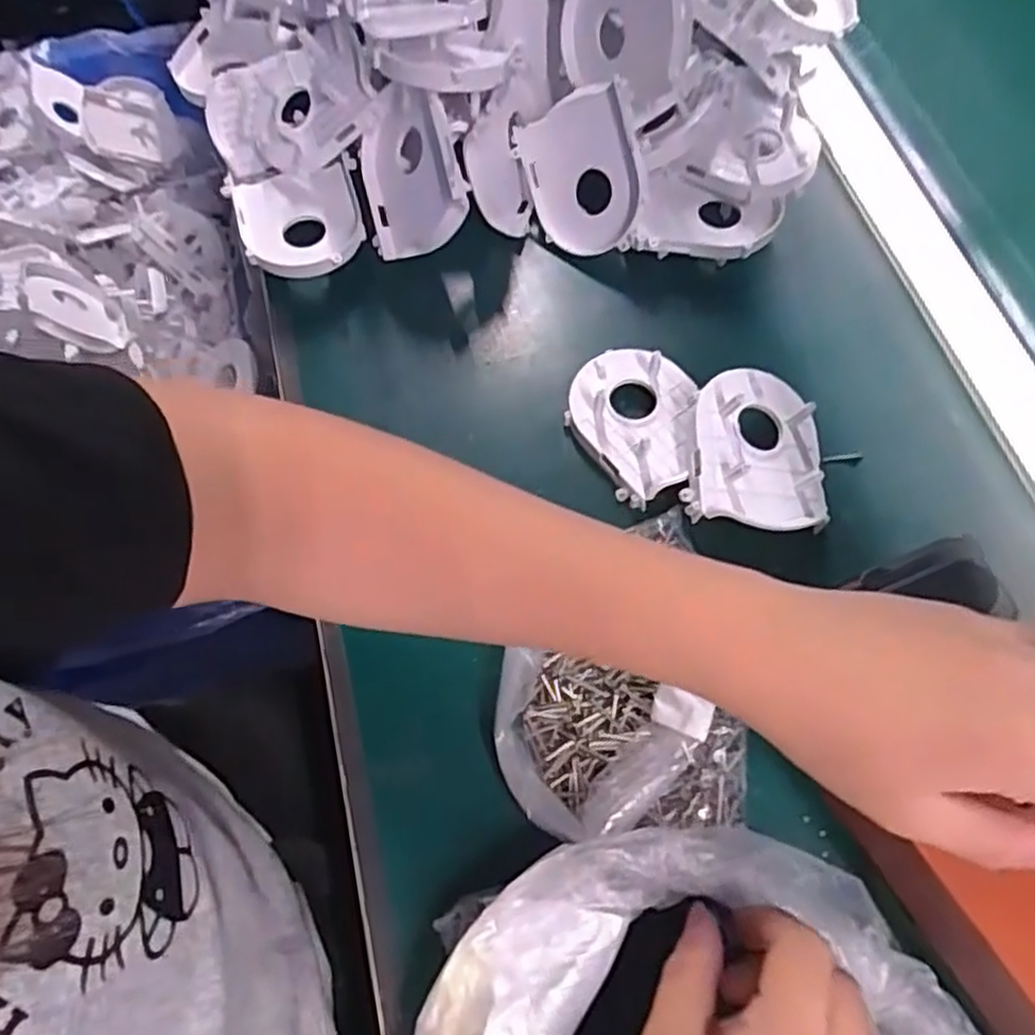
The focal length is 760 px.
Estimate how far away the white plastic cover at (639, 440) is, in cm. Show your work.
Endpoints: (632, 348), (632, 507)
True span ≈ 7.9 cm
Span in pixels = 507 − 348 = 159 px
Depth = focal length × true span / span in pixels = 760 × 7.9 / 159 = 37.8 cm
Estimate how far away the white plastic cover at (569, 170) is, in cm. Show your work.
Endpoints: (559, 100), (607, 252)
True span ≈ 8.8 cm
Span in pixels = √((607 − 559)² + (252 − 100)²) = 159 px
Depth = focal length × true span / span in pixels = 760 × 8.8 / 159 = 42.1 cm
